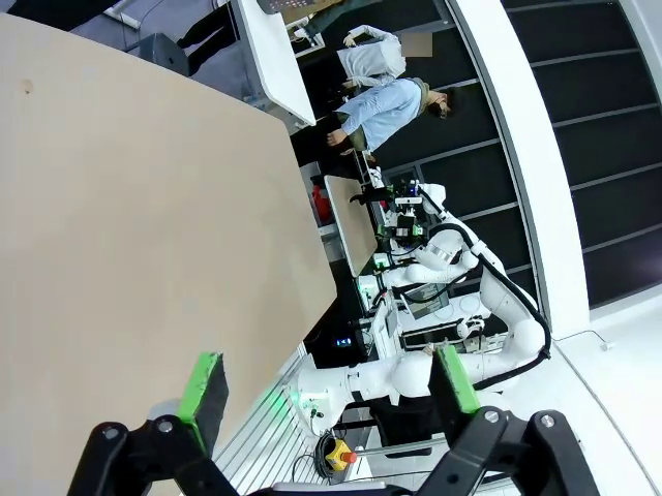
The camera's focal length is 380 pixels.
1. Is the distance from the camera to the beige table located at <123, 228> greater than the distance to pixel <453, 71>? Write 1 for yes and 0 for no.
0
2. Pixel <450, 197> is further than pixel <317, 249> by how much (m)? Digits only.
3.62
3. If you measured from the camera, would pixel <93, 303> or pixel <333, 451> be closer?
pixel <93, 303>
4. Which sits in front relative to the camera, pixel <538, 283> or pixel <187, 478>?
pixel <187, 478>
